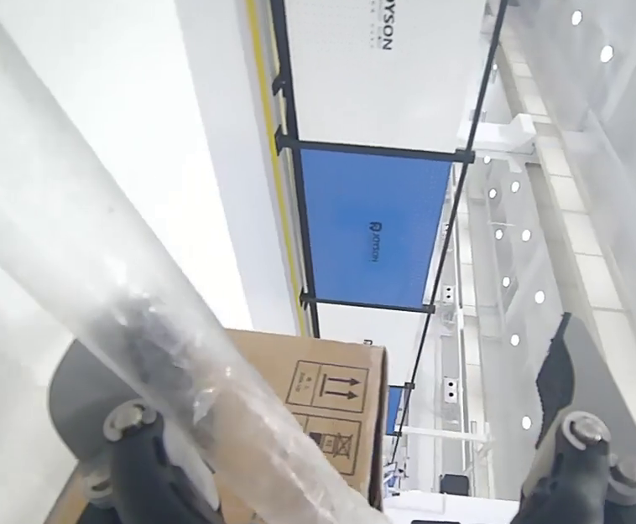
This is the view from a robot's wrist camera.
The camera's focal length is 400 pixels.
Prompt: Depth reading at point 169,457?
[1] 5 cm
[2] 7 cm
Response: 2

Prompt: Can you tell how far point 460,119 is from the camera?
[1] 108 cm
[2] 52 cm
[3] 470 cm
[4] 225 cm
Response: 4

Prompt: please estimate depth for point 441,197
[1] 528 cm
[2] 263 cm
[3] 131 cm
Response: 2

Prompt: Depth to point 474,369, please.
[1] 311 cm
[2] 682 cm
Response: 2

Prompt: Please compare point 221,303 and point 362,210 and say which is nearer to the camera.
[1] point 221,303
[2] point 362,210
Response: 1

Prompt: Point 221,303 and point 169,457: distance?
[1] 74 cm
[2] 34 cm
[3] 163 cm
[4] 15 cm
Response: 2

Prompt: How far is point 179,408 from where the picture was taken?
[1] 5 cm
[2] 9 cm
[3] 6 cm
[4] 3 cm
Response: 2

